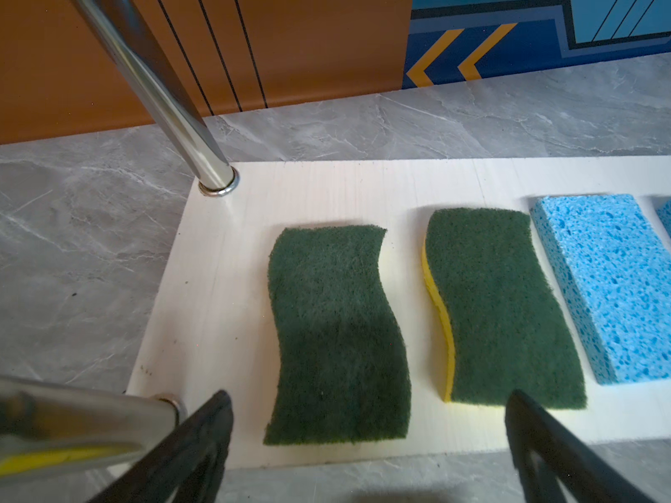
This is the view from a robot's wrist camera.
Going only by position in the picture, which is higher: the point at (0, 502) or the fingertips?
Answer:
In the picture, the fingertips appear higher than the point at (0, 502).
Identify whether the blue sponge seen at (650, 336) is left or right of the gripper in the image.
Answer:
I'm going with right.
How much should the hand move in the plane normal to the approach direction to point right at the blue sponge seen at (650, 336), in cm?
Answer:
In gripper coordinates, pointing the fingers straight at the blue sponge seen at (650, 336) calls for a shift of 16.5 cm to the right and 3.0 cm down.
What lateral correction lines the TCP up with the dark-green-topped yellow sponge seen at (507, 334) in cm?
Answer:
7.5 cm to the right, more or less.
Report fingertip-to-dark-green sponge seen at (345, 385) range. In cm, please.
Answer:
Around 4.9 cm to the dark-green sponge seen at (345, 385).
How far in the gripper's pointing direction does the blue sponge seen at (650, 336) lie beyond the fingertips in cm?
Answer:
It's 6.2 cm.
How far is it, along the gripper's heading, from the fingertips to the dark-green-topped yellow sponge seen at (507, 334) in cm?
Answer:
Approx. 5.3 cm.
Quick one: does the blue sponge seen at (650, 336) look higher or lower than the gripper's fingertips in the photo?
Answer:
The blue sponge seen at (650, 336) is higher in the photo.
